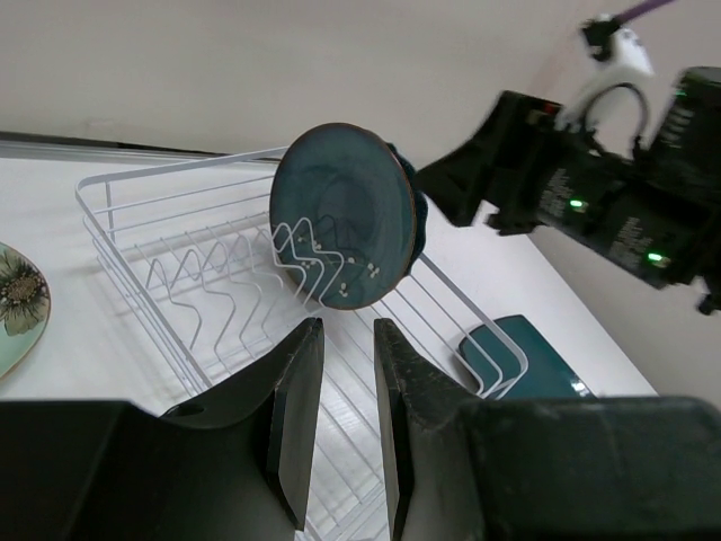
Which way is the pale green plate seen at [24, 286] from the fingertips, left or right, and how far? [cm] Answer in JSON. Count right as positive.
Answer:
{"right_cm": -31.3}
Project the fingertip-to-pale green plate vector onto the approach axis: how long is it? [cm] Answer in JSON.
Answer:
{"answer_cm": 17.1}
